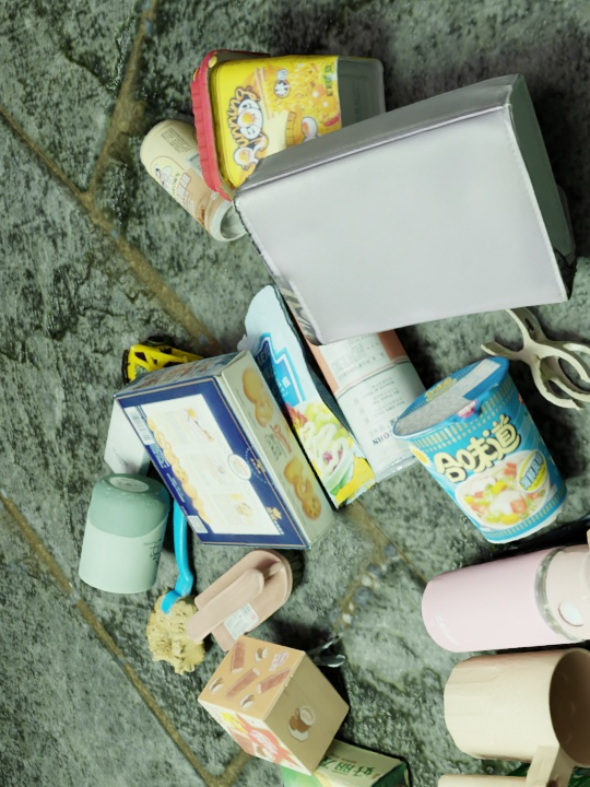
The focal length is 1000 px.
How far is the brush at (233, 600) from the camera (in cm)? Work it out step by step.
Edges: (192, 640), (287, 561)
Real size across the line of sight ≈ 12.2 cm
Apparent size = √((287 - 192)² + (640 - 561)²) = 124 px
Depth = focal length × real size / apparent size = 1000 × 12.2 / 124 = 98.4 cm
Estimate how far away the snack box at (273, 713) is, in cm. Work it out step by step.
Edges: (219, 665), (333, 740)
Real size across the line of sight ≈ 13.1 cm
Apparent size = √((333 - 219)² + (740 - 665)²) = 136 px
Depth = focal length × real size / apparent size = 1000 × 13.1 / 136 = 96.3 cm
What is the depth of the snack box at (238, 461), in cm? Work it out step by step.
Edges: (175, 365), (277, 548)
Real size across the line of sight ≈ 19.4 cm
Apparent size = √((277 - 175)² + (548 - 365)²) = 210 px
Depth = focal length × real size / apparent size = 1000 × 19.4 / 210 = 92.4 cm
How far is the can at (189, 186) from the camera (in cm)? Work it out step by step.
Edges: (159, 122), (222, 241)
Real size across the line of sight ≈ 12.0 cm
Apparent size = √((222 - 159)² + (241 - 122)²) = 135 px
Depth = focal length × real size / apparent size = 1000 × 12.0 / 135 = 88.9 cm
